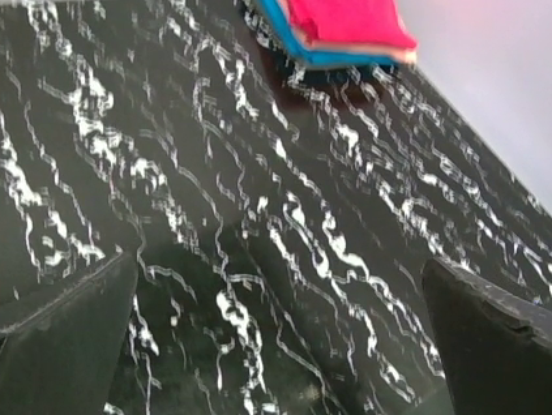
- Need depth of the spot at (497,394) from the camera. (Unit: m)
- 0.099 meters
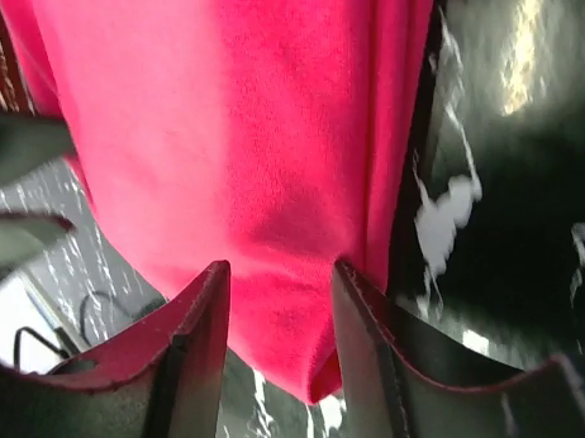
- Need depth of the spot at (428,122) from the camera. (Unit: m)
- 0.111 meters
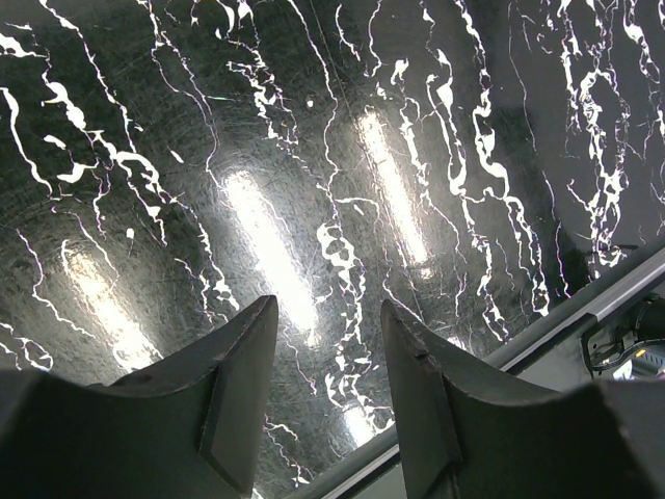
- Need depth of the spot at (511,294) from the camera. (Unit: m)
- 0.409 meters
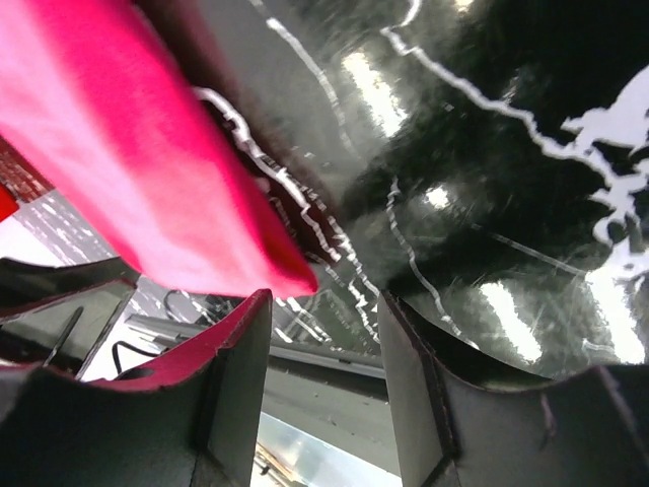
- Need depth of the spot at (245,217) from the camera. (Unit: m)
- 0.146 meters
